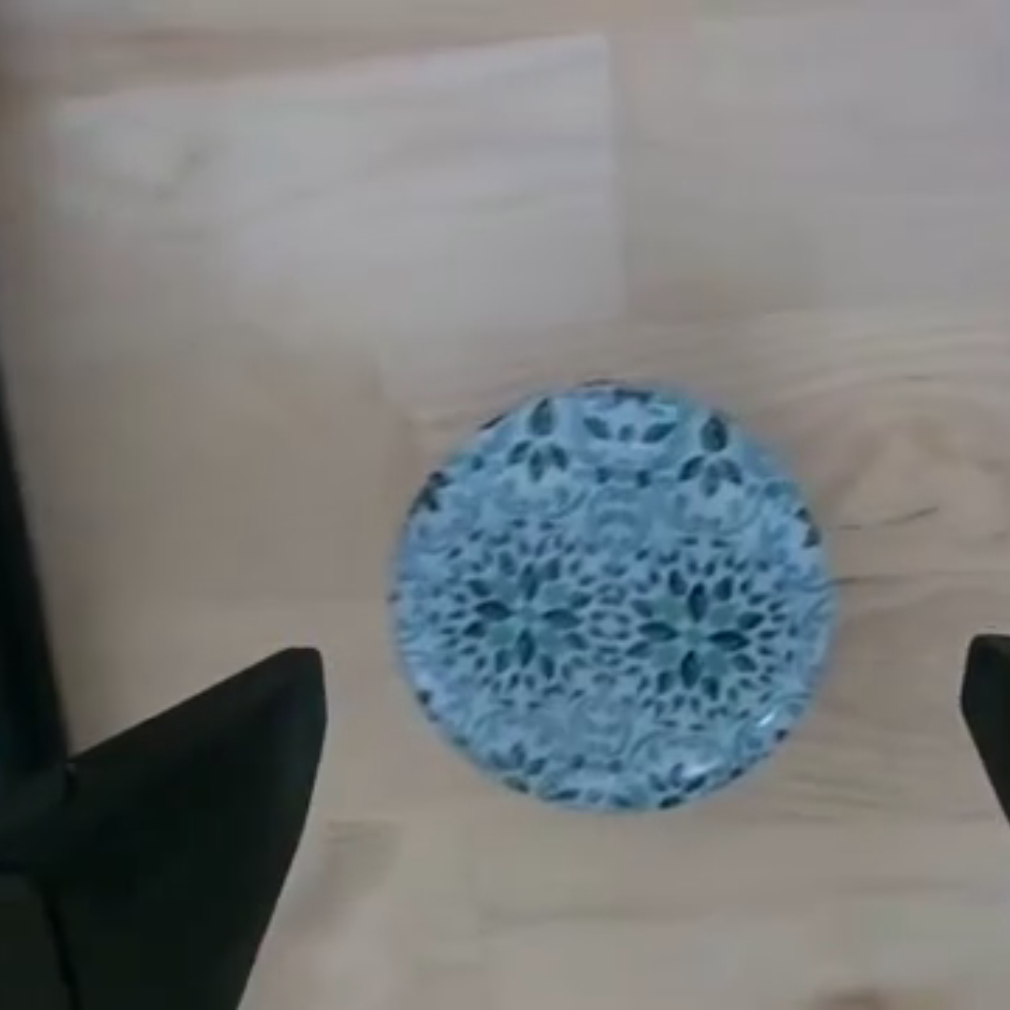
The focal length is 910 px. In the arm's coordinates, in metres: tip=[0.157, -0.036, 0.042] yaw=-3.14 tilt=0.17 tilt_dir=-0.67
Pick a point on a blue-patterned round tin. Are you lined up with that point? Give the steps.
Blue-patterned round tin: at (607, 596)
Where the gripper would land: (645, 620)
Gap right in the picture: about -0.006 m
Gap up in the picture: about 0.003 m
Picture right, in the arm's axes = (cos(yaw), sin(yaw)) = (cos(-3.14), sin(-3.14)) = (-1.000, -0.002)
Picture up, in the arm's axes = (-sin(yaw), cos(yaw)) = (0.002, -1.000)
Move = gap right * picture right + gap up * picture up = -0.006 * (-1.000, -0.002) + 0.003 * (0.002, -1.000) = (0.006, -0.003) m
New position = tip + move = (0.157, -0.036) + (0.006, -0.003) = (0.163, -0.039) m
Distance to move = sqrt(0.006^2 + (-0.003)^2) = 0.007 m
Lined up (within 0.02 m)? 0.007 < 0.02, so yes
